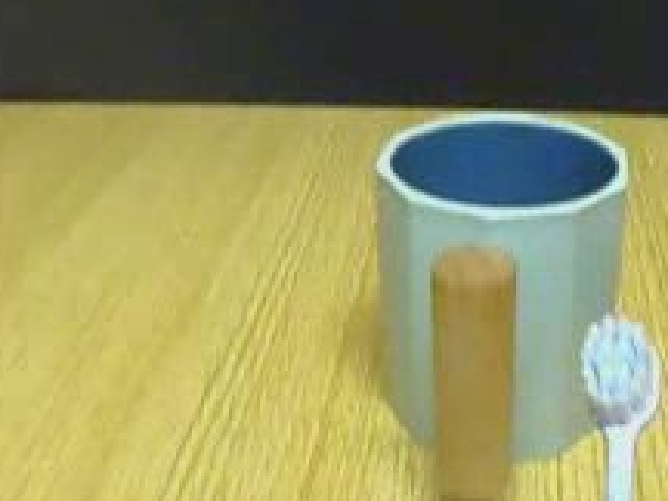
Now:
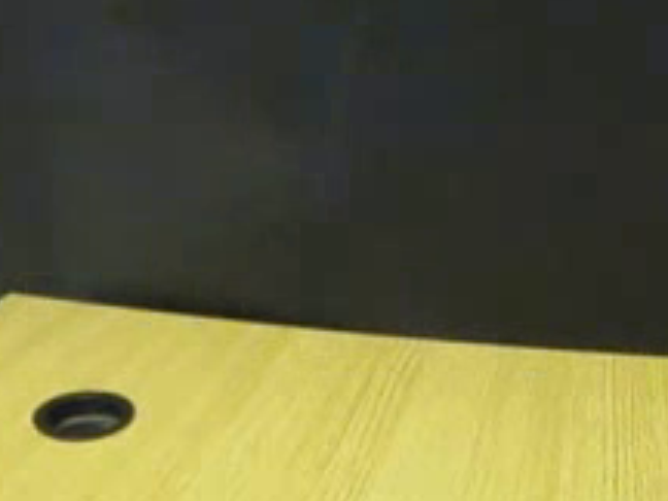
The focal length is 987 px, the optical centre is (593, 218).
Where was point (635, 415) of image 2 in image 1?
[334, 166]
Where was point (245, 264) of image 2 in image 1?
[1, 56]
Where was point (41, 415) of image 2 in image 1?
out of view
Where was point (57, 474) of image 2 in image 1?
out of view
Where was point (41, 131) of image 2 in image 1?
out of view
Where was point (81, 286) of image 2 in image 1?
out of view
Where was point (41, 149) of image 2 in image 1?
out of view
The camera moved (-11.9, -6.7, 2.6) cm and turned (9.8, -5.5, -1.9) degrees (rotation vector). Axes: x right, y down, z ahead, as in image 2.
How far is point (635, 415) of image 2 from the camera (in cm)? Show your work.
Match in image 1: (334, 166)
Lens distortion: too large to triangulate
Depth by eye ≈ 53.7 cm
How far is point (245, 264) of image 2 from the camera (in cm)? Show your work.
Match in image 1: (1, 56)
Lens distortion: too large to triangulate
Depth by eye ≈ 59.6 cm
